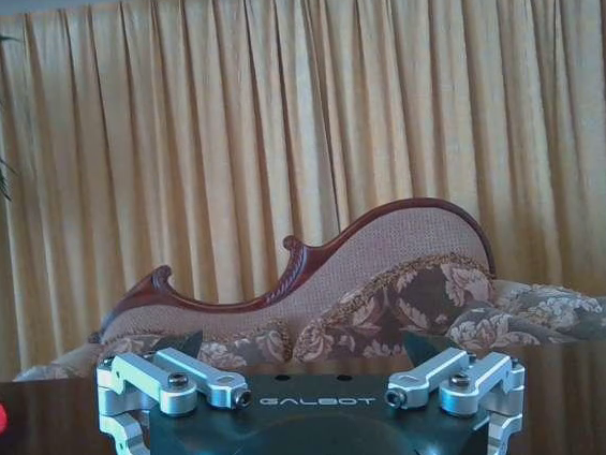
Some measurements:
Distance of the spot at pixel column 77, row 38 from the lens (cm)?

230.2 cm.

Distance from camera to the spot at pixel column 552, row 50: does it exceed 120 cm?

Yes.

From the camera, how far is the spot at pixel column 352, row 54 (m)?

2.319 m.

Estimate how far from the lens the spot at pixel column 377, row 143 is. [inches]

91.7 in.

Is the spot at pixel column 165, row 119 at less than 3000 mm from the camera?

Yes.

